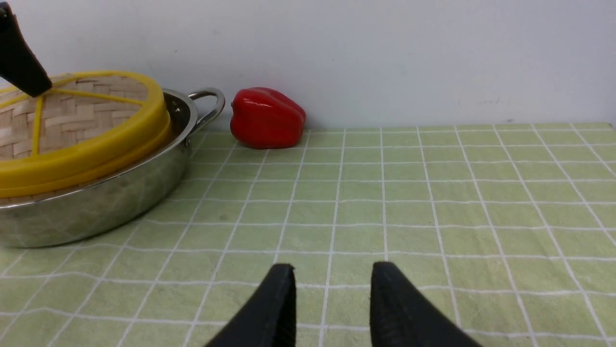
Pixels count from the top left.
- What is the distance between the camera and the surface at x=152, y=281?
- 14.4 in
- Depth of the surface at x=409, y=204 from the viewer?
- 17.0 in
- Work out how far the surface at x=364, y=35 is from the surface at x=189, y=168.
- 10.5 in
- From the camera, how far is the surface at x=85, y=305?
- 13.7 in
